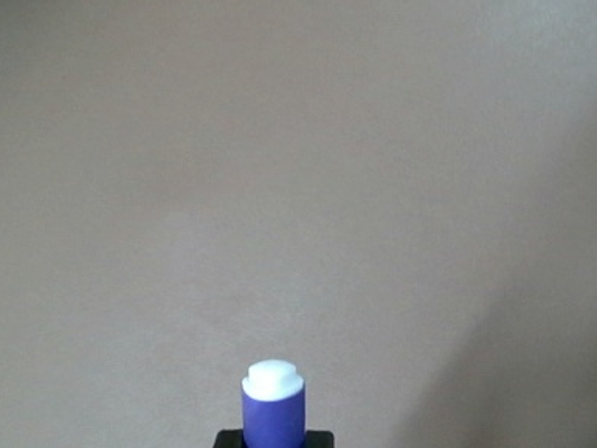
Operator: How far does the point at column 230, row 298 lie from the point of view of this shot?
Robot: 344 millimetres
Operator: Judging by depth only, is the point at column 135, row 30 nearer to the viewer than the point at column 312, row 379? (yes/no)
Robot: no
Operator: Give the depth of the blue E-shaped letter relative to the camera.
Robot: The camera can't see the blue E-shaped letter from here.
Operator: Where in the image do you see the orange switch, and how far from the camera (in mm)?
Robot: The camera can't see the orange switch from here.
